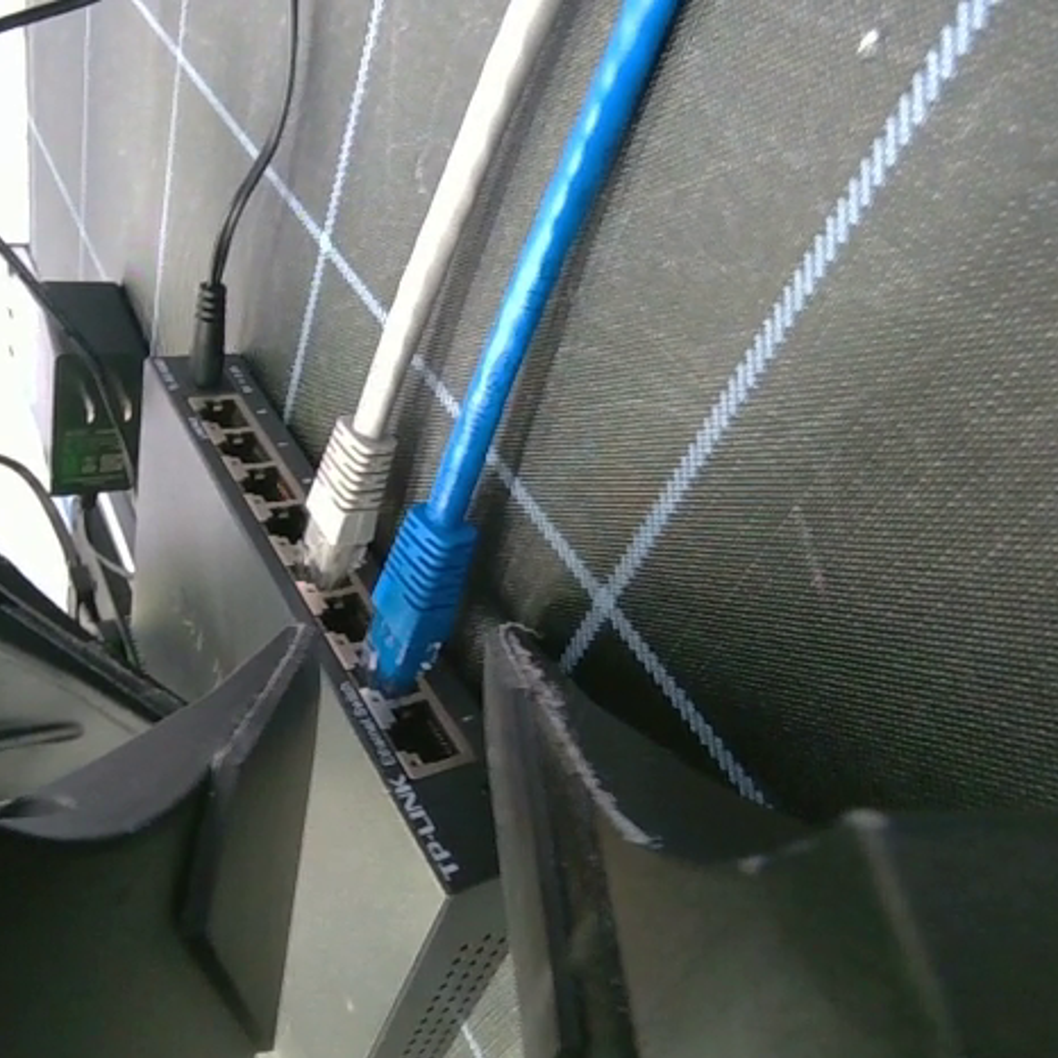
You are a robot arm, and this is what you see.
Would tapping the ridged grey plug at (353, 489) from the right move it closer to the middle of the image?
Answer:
no
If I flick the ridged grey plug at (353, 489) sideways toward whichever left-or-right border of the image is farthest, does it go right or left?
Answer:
right
